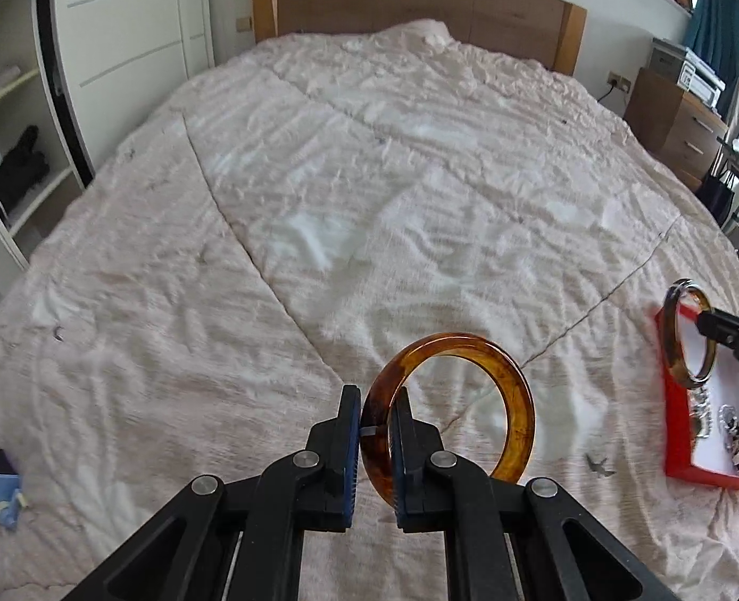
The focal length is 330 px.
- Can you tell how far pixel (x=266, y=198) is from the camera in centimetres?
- Roughly 38 cm.
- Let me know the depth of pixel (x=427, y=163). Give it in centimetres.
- Roughly 43 cm.
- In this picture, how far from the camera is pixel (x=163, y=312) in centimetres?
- Roughly 27 cm.
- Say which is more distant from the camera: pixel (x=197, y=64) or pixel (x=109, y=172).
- Pixel (x=197, y=64).
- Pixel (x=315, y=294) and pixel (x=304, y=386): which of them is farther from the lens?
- Pixel (x=315, y=294).
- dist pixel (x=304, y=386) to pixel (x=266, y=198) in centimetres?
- Roughly 25 cm.
